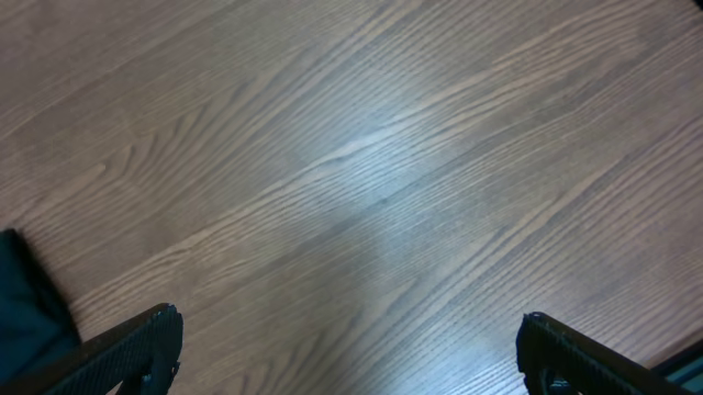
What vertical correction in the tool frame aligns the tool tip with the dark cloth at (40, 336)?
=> 20.6 cm down.
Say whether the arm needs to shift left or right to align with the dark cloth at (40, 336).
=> Left.
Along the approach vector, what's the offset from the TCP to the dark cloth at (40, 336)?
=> About 18.4 cm.
